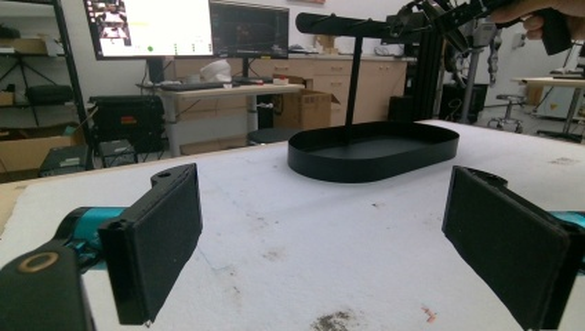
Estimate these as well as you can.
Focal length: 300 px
Prompt: Camera distance of the surface at (x=61, y=66)? Round it.
Response: 91 inches

Prompt: The surface at (x=373, y=166) is how far from the camera? Round it.
Response: 14 inches

Prompt: Give an estimate of the distance between the surface at (x=373, y=166) and the surface at (x=17, y=170). Round it.
Response: 84 inches

Prompt: Which one is closer up, the surface at (x=17, y=170) or the surface at (x=331, y=305)?
Response: The surface at (x=331, y=305)

